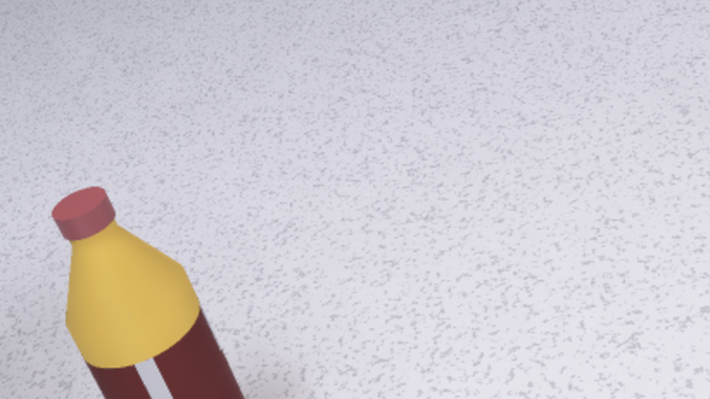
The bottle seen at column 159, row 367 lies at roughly 645 mm from the camera.
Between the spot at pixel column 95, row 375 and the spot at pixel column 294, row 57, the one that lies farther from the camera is the spot at pixel column 294, row 57.
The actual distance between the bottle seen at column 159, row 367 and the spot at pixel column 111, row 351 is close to 27 mm.
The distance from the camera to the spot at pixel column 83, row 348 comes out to 646 mm.
